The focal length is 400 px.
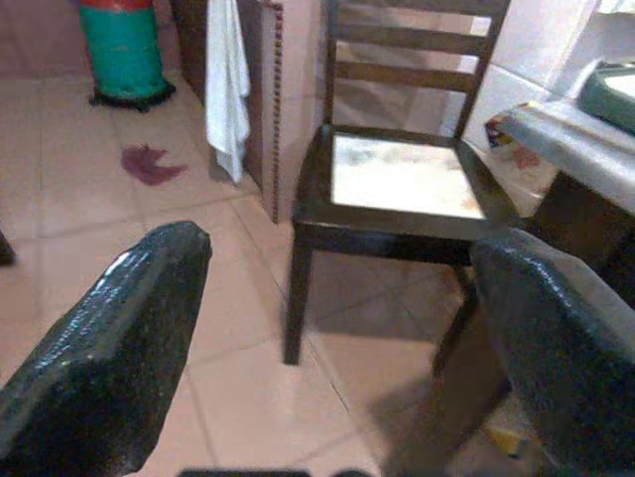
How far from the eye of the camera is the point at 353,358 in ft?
3.02

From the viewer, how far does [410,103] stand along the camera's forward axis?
3.807ft

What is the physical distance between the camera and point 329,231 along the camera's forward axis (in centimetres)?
65.8

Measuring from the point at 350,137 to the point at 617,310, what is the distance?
84.0cm

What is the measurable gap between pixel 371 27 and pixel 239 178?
651 millimetres

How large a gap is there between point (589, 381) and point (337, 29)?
88.9 centimetres

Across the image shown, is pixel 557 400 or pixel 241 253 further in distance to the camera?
pixel 241 253

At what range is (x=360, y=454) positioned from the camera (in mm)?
777

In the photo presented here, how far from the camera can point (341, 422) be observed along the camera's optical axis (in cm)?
81.7

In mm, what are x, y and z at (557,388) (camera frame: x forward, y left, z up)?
(70, -41, -26)

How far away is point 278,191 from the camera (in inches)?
45.54

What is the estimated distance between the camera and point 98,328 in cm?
6.0

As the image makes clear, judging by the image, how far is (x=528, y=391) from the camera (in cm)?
7.8

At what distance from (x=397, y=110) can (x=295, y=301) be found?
26.67 inches

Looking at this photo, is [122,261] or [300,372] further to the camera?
[300,372]

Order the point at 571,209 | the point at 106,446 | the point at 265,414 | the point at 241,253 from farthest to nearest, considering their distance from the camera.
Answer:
the point at 241,253 > the point at 265,414 > the point at 571,209 > the point at 106,446

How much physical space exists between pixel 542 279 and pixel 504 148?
2.936 feet

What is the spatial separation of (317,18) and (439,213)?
1.758ft

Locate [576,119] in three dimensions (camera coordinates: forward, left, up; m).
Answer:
(0.297, -0.190, 0.086)

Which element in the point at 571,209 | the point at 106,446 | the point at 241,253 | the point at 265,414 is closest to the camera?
the point at 106,446

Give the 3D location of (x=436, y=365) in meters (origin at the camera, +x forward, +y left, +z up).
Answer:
(0.907, -0.262, -0.290)

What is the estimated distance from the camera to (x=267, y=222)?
1232mm

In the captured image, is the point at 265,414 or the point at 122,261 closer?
the point at 122,261
